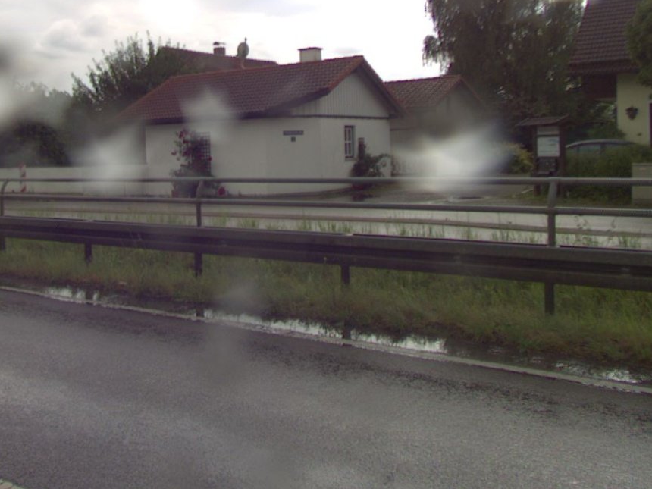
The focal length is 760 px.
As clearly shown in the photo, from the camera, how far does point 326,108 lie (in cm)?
2604

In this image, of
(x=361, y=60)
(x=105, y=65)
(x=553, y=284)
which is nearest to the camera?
(x=553, y=284)

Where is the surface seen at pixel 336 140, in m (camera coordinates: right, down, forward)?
(0.35, -3.53, 26.85)

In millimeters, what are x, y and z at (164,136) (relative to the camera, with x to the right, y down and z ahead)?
(-5891, -3820, 27302)

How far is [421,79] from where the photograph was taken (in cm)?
3982

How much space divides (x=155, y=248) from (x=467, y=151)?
29.9 meters

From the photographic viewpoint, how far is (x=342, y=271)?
29.8 feet

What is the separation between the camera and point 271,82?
27.4 metres

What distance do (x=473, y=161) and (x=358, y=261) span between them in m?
32.5

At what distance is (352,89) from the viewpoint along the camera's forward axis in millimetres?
27645

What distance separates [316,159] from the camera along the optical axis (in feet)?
84.8

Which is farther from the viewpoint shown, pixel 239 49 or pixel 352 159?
pixel 239 49

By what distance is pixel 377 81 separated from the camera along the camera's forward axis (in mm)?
28354

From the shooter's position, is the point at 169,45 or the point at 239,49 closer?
the point at 169,45

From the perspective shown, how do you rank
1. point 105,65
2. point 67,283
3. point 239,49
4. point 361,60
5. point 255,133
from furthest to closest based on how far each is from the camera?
point 239,49, point 105,65, point 361,60, point 255,133, point 67,283

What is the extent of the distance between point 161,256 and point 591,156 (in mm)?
13751

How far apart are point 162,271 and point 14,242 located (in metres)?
3.56

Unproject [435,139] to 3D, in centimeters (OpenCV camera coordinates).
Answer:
(513, -498, 3790)

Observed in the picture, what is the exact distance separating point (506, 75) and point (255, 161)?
32836mm

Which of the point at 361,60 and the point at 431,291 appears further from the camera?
the point at 361,60

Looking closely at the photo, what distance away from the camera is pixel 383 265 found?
755 cm

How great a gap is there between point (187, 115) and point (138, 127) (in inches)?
105

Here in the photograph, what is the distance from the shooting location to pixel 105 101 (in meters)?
32.9
